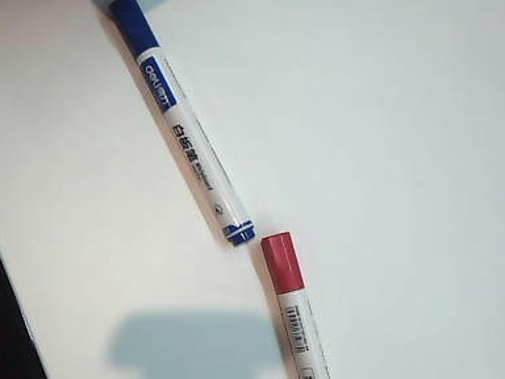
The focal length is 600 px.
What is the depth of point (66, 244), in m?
0.32
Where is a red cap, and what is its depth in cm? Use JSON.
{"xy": [276, 246], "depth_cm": 31.3}
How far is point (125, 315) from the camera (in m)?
0.32
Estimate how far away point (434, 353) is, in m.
0.33
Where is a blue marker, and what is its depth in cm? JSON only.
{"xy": [233, 220], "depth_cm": 31.2}
